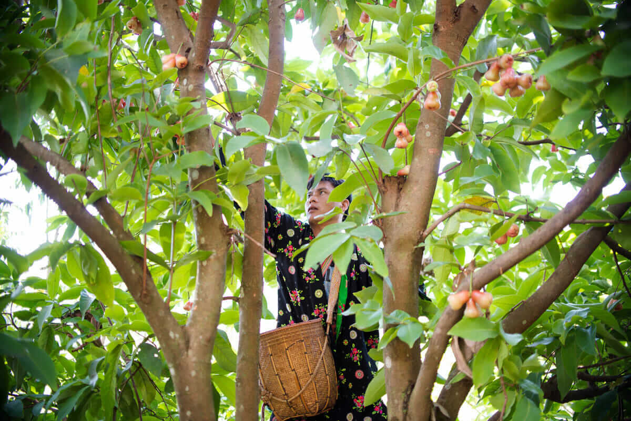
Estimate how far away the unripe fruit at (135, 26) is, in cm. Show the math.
Opposite edges: (129, 19), (141, 33)
Actual size ≈ 4.9 cm
Size in the image = √((141 - 129)² + (33 - 19)²) = 18 px
Focal length ≈ 510 px
Depth = focal length × actual size / size in the image = 510 × 4.9 / 18 = 138.8 cm
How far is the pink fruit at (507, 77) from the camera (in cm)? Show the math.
Opposite edges: (508, 67), (508, 88)
Actual size ≈ 4.6 cm
Size in the image = 88 - 67 = 21 px
Depth = focal length × actual size / size in the image = 510 × 4.6 / 21 = 111.7 cm
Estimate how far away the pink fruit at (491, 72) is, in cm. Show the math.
Opposite edges: (494, 61), (494, 82)
Actual size ≈ 4.6 cm
Size in the image = 82 - 61 = 21 px
Depth = focal length × actual size / size in the image = 510 × 4.6 / 21 = 111.7 cm
